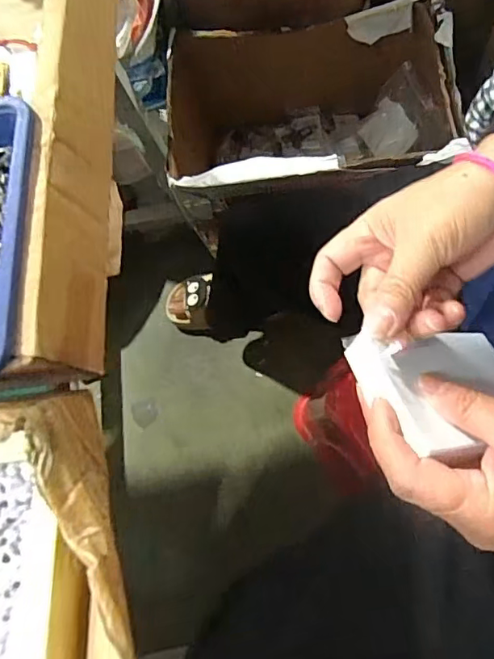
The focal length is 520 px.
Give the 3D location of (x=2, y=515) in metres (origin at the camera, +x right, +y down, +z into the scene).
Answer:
(-0.092, 0.066, 0.236)

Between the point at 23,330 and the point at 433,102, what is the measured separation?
775 millimetres

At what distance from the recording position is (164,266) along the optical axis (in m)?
1.121

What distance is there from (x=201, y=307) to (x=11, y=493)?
0.747 metres

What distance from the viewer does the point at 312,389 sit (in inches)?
39.43

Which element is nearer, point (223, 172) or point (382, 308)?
point (382, 308)

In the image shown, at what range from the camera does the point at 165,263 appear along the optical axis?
1.117 metres

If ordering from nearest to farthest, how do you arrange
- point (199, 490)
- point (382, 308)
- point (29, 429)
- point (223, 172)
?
point (29, 429)
point (382, 308)
point (223, 172)
point (199, 490)

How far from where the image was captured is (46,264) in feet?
0.710

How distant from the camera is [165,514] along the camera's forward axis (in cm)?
95.6

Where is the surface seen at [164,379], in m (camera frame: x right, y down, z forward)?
(-0.145, 0.075, 1.025)

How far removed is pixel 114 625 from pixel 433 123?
80.1cm

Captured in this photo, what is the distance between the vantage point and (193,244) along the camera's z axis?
1099 mm

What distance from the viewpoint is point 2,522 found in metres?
0.235

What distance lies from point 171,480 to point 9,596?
0.768 metres

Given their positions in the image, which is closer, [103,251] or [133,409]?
[103,251]

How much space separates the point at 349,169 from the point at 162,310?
0.526 m

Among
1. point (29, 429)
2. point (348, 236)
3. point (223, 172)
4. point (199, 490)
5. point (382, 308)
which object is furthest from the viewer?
point (199, 490)

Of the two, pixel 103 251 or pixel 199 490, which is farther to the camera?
pixel 199 490

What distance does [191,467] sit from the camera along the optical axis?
996 mm

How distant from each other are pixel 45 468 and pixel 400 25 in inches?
32.17

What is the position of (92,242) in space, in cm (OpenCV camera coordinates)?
(-7.2, -4.4, 25.2)

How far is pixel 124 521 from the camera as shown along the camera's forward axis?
93.8cm
